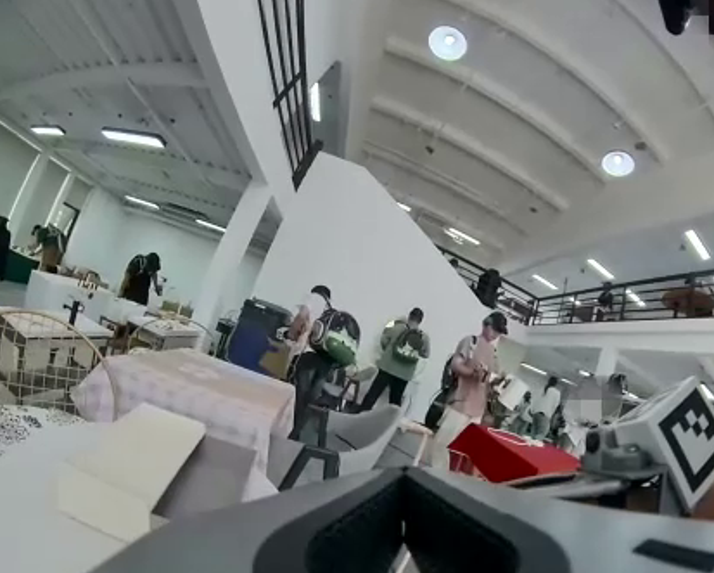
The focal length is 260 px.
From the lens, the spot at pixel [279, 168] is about 10.5 ft away.
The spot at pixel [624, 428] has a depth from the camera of 0.3 ft.
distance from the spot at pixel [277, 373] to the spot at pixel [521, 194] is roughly 21.8 ft
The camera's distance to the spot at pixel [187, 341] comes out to 8.3 ft.
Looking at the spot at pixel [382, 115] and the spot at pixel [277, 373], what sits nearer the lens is the spot at pixel [277, 373].
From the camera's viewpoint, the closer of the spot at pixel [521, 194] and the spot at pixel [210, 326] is the spot at pixel [210, 326].
